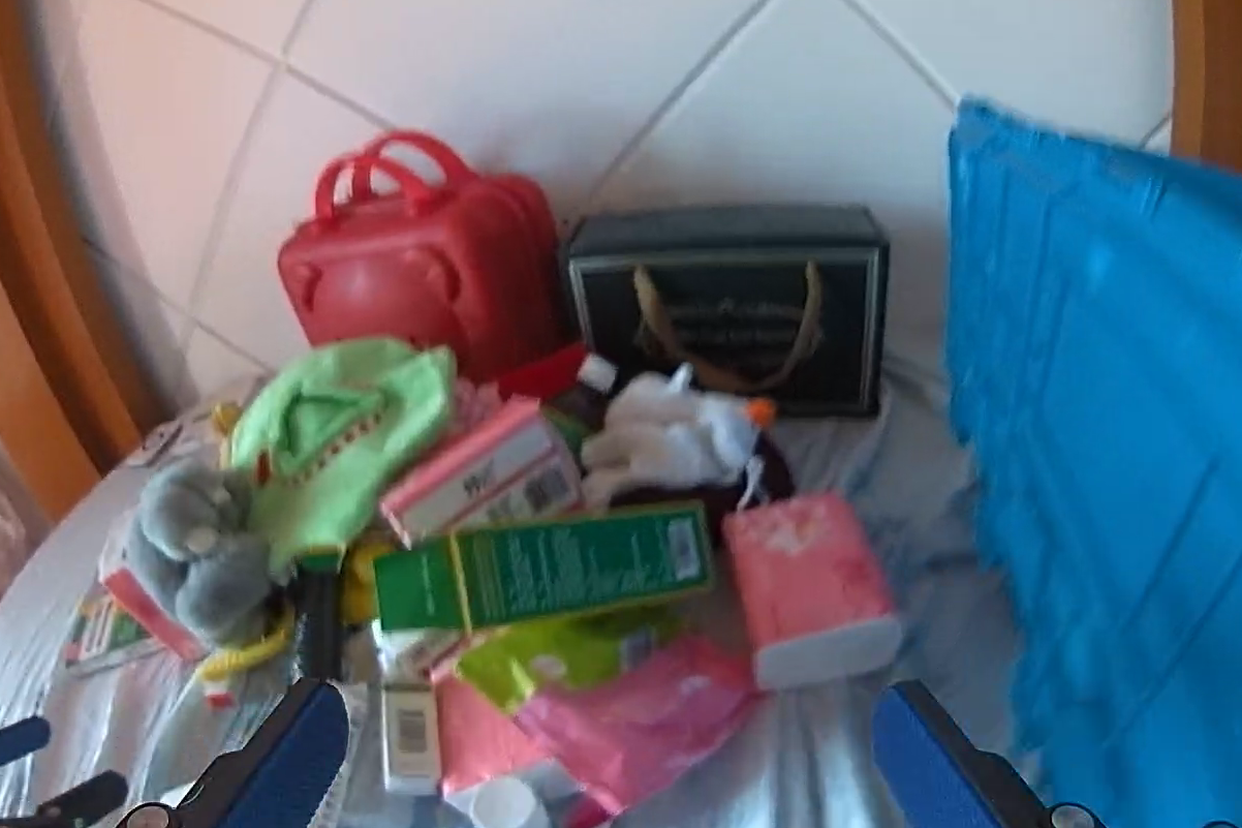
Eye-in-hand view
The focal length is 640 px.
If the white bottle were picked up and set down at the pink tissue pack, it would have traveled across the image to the right.
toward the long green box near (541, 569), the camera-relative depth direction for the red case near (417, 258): closer
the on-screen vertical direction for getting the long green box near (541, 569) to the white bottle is down
